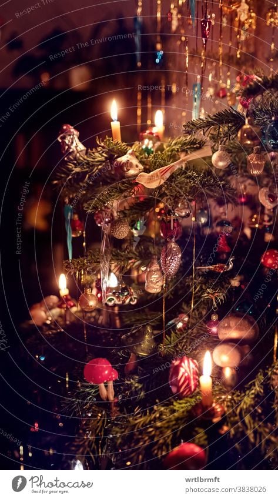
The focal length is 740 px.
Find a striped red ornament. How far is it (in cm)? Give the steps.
Pixel: (183, 376)
Endpoints: (181, 398), (186, 355)
Apparent size = √((186 − 181)² + (398 − 355)²) = 43 px
Actual size ≈ 6.4 cm
Depth = focal length × actual size ÷ apparent size = 740 × 6.4 ÷ 43 = 110.1 cm
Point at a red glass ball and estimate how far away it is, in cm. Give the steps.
Pixel: (186, 458)
Endpoints: (163, 461), (205, 455)
Apparent size = √((205 − 163)² + (461 − 455)²) = 42 px
Actual size ≈ 6.3 cm
Depth = focal length × actual size ÷ apparent size = 740 × 6.3 ÷ 42 = 111.0 cm
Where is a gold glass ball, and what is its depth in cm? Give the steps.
Pixel: (238, 328)
Endpoints: (218, 327), (258, 330)
Apparent size = √((258 − 218)² + (330 − 327)²) = 40 px
Actual size ≈ 6.2 cm
Depth = focal length × actual size ÷ apparent size = 740 × 6.2 ÷ 40 = 114.7 cm
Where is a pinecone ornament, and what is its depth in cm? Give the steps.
Pixel: (170, 258)
Endpoints: (169, 277), (171, 241)
Apparent size = √((171 − 169)² + (277 − 241)²) = 36 px
Actual size ≈ 5.5 cm
Depth = focal length × actual size ÷ apparent size = 740 × 5.5 ÷ 36 = 113.1 cm
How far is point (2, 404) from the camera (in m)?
1.179
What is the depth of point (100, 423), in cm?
113.2
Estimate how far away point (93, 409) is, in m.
1.146
